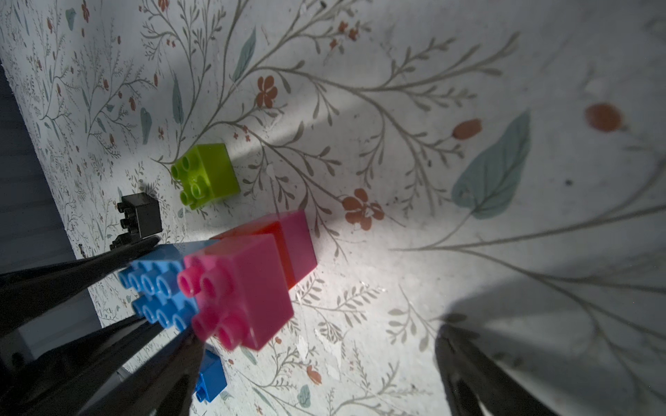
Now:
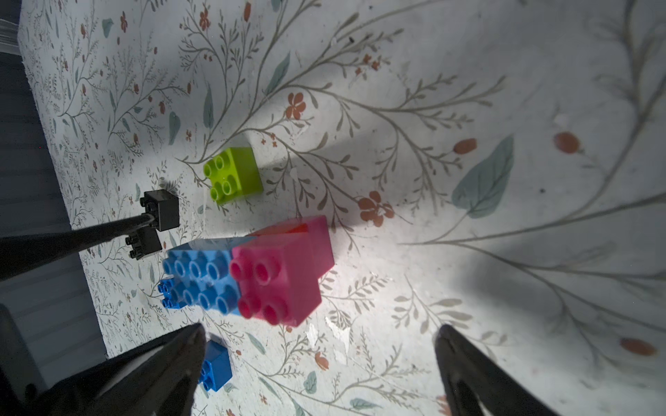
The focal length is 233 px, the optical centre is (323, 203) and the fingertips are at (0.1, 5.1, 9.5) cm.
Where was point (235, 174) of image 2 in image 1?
[204, 175]
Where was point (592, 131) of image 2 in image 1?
[639, 100]
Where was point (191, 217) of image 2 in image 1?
[172, 222]
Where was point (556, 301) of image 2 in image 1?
[587, 321]
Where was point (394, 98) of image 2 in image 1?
[377, 73]
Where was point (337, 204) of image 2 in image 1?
[319, 204]
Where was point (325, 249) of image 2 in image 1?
[307, 255]
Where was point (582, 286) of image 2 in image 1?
[621, 303]
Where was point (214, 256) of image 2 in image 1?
[167, 267]
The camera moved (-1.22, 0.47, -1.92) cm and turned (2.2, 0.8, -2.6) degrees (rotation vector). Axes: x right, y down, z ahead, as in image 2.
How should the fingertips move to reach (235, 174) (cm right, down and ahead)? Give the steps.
In image 1: (204, 175)
Lens distortion: small
Corrected for the turn = (204, 175) rotated by (-2.2, -0.8, 2.6) degrees = (202, 178)
Disparity in x = 202 - 235 = -33 px
Pixels from centre = 202 - 323 = -121 px
Depth = (focal length * move right - pixels from centre * move ahead) / disparity = (233 * (-1.22) - (-121) * (-1.92)) / (-33) = (-284.26 - 232.32) / (-33) = -516.58 / (-33) = 15.7 cm
Right of the camera = (x - centre x) * depth / focal length = (235 - 323) * 15.7 / 233 = -5.9 cm
Down from the camera = (y - centre y) * depth / focal length = (174 - 203) * 15.7 / 233 = -2.0 cm
From the fingertips = (right, down, depth) - fingertips = (-5.9, -2.0, 15.7) - (0.1, 5.1, 9.5) = (-6.0, -7.1, 6.2) cm
Would the fingertips close on that exact spot? no
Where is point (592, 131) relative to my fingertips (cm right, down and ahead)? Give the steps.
In image 1: (639, 100)
Lens distortion: small
Corrected for the turn = (639, 100) rotated by (-2.2, -0.8, 2.6) degrees = (629, 126)
Disparity in x = 629 - 592 = 37 px
Pixels from centre = 629 - 323 = 306 px
Depth = (focal length * move right - pixels from centre * move ahead) / disparity = (233 * (-1.22) - 306 * (-1.92)) / 37 = (-284.26 - (-587.52)) / 37 = 303.26 / 37 = 8.2 cm
Right of the camera = (x - centre x) * depth / focal length = (592 - 323) * 8.2 / 233 = 9.5 cm
Down from the camera = (y - centre y) * depth / focal length = (131 - 203) * 8.2 / 233 = -2.5 cm
From the fingertips = (right, down, depth) - fingertips = (9.5, -2.5, 8.2) - (0.1, 5.1, 9.5) = (9.4, -7.6, -1.3) cm
Would the fingertips close on that exact spot? no
